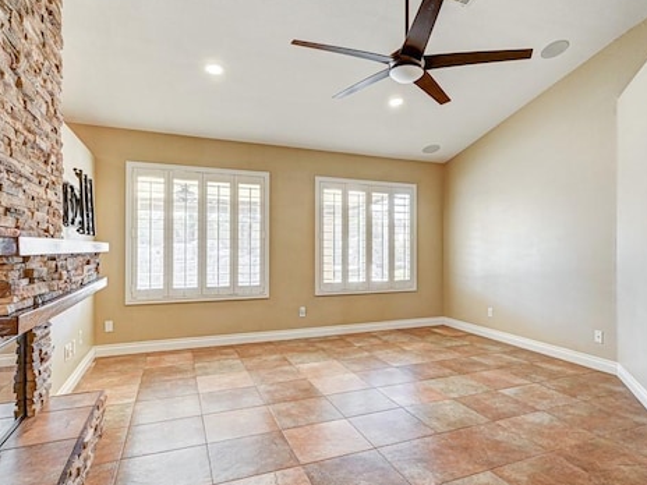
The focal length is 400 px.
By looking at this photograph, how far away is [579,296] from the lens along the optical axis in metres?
4.38

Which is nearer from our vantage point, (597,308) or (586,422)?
(586,422)

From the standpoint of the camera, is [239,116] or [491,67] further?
[239,116]

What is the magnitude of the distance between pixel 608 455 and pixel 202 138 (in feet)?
17.6

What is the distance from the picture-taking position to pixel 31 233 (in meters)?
2.16

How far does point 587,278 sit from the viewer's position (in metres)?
4.28

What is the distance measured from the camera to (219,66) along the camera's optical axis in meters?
4.00

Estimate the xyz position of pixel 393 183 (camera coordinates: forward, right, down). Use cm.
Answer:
(648, 116, -96)

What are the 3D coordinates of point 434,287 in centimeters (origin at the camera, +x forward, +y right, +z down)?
(675, 191, 77)

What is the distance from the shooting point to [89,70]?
398 cm

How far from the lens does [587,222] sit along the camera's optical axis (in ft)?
14.0

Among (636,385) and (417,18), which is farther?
(636,385)

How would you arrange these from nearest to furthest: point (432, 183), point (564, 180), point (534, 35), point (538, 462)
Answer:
point (538, 462) < point (534, 35) < point (564, 180) < point (432, 183)

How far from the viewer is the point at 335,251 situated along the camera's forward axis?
20.0 feet

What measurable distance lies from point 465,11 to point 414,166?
3356 millimetres

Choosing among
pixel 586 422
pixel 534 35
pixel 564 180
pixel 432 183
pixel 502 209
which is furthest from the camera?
pixel 432 183

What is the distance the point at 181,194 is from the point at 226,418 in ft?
10.2

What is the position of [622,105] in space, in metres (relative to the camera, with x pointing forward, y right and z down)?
(3.82, 3.00, -1.38)

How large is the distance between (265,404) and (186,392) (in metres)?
0.85

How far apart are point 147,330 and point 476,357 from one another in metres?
4.12

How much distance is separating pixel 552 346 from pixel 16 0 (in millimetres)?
5585

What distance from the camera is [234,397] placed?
3.68 meters

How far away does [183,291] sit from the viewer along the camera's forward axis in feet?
17.6
